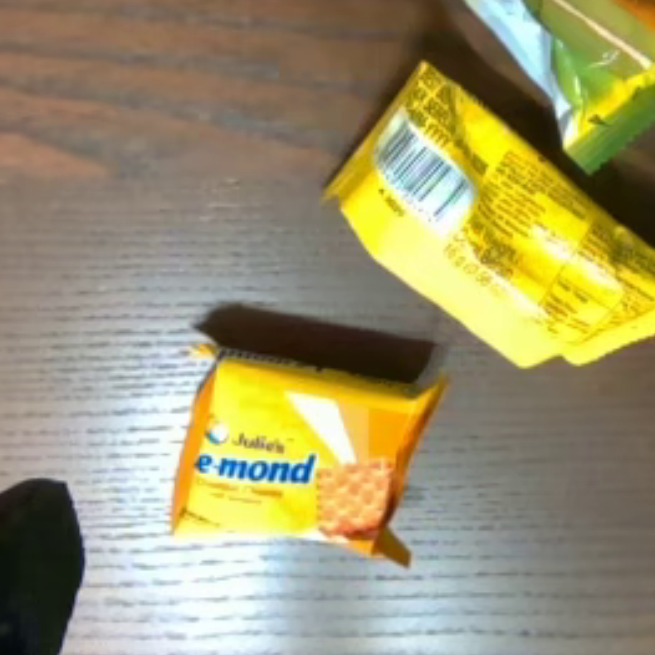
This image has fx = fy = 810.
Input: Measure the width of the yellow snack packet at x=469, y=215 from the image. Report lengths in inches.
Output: Approximately 1.9 inches
